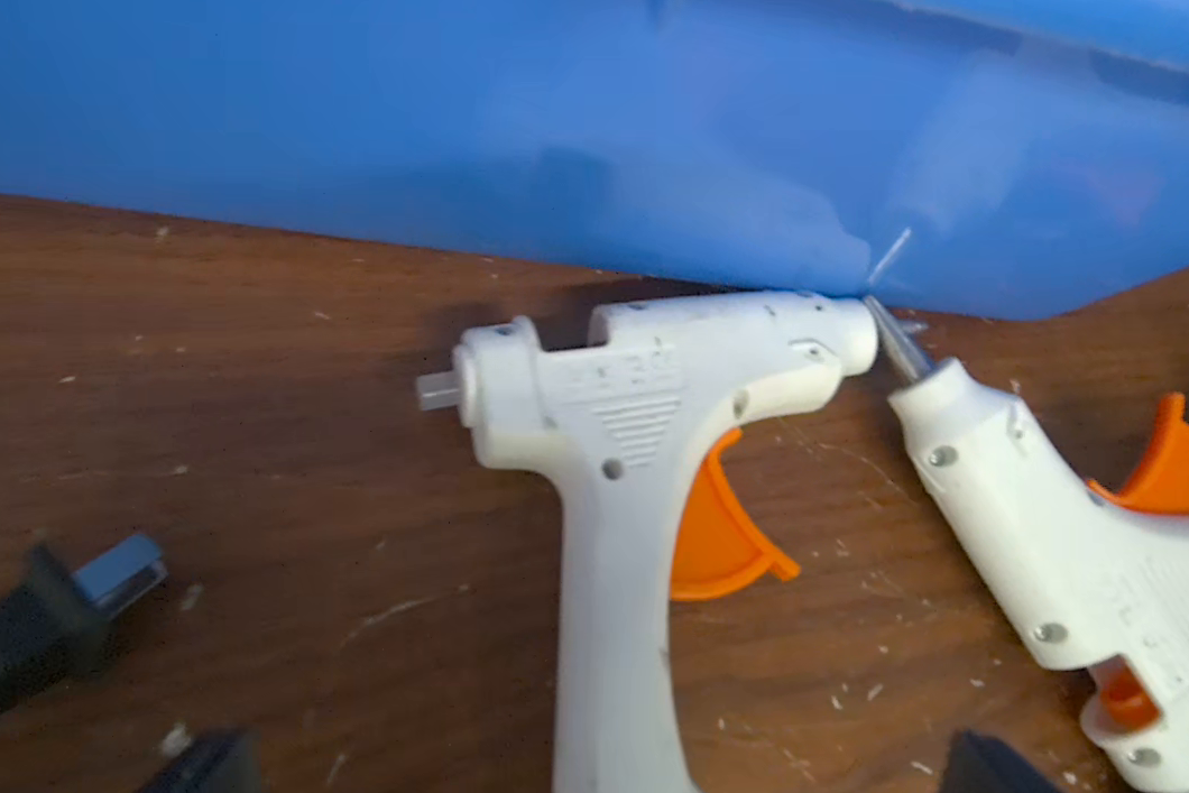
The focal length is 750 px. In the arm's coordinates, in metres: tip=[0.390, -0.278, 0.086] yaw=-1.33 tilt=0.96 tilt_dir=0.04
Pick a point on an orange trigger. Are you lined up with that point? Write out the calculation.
Orange trigger: pixel (713, 540)
Going straight down, the gripper lands at: (495, 735)
Gap right in the picture ≈ 0.044 m
Gap up in the picture ≈ 0.036 m
Picture right, in the arm's axes = (cos(yaw), sin(yaw)) = (cos(-1.33), sin(-1.33)) = (0.238, -0.971)
Picture up, in the arm's axes = (-sin(yaw), cos(yaw)) = (0.971, 0.238)
Move = gap right · picture right + gap up · picture up = 0.044 · (0.238, -0.971) + 0.036 · (0.971, 0.238) = (0.045, -0.034) m
Target = tip + move = (0.390, -0.278) + (0.045, -0.034) = (0.435, -0.312) m
Distance to move = √(0.045² + (-0.034)²) = 0.056 m
Lined up (within 0.02 m)? 0.056 ≥ 0.02, so no
